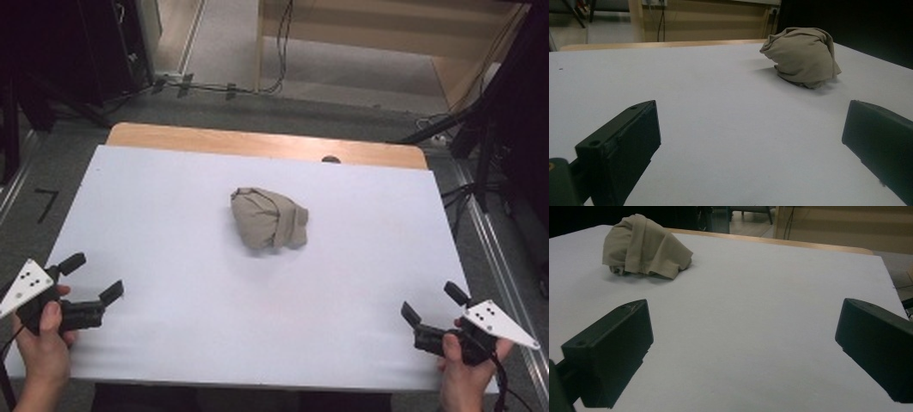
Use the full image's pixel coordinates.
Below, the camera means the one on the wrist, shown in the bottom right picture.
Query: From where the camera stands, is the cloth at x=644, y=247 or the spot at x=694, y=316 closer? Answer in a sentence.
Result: In the comparison between the cloth at x=644, y=247 and the spot at x=694, y=316, the closer to the camera is the spot at x=694, y=316.
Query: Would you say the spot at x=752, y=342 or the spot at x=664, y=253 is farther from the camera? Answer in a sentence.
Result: Of the spot at x=752, y=342 and the spot at x=664, y=253, the one farther from the camera is the spot at x=664, y=253.
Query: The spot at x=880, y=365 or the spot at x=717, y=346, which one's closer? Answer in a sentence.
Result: Between the spot at x=717, y=346 and the spot at x=880, y=365, the one more in the foreground is the spot at x=880, y=365.
